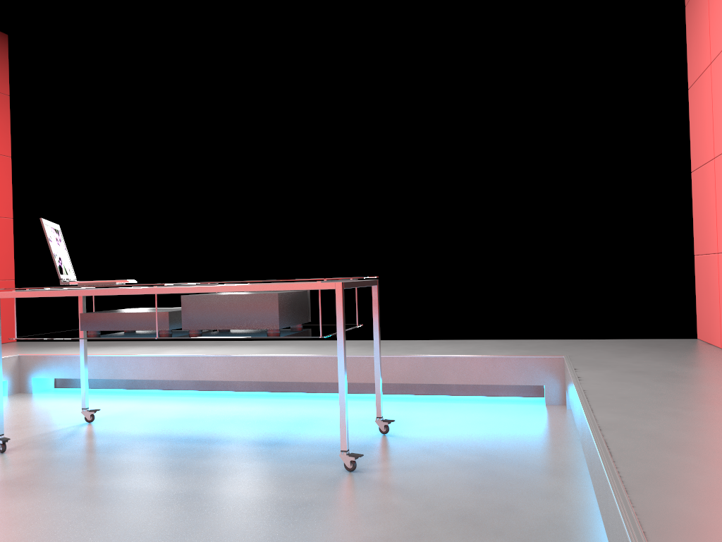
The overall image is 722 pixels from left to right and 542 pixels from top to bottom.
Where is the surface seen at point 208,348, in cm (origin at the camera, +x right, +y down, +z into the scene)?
(-101, 51, 412)

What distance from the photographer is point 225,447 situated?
2606mm

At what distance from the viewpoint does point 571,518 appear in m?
1.74

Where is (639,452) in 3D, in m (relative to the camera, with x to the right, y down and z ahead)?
(0.67, 0.43, 1.50)

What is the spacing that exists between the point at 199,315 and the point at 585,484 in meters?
1.57

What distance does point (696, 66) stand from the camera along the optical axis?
3.56 m

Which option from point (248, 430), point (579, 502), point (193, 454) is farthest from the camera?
point (248, 430)

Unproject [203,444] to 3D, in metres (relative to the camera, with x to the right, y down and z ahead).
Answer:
(-0.67, 0.74, 2.66)

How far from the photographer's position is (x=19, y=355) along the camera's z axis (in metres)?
4.09

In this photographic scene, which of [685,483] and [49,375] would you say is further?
[49,375]

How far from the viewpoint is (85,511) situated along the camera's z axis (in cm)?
192

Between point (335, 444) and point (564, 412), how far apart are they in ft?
3.87

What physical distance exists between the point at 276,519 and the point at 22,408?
96.6 inches

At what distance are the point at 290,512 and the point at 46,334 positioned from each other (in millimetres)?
1538

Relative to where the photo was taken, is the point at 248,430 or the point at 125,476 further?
the point at 248,430

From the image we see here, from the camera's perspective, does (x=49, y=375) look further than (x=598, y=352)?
Yes

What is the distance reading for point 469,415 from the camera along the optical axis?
3042mm

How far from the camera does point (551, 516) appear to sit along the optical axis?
69.5 inches

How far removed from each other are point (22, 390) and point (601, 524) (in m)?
3.74

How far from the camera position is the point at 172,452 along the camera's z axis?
2.56m

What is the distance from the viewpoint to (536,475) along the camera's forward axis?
2121 mm

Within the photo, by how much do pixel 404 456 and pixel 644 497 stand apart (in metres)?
1.27

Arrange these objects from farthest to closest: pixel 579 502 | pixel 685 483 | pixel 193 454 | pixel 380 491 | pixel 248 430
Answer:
pixel 248 430, pixel 193 454, pixel 380 491, pixel 579 502, pixel 685 483
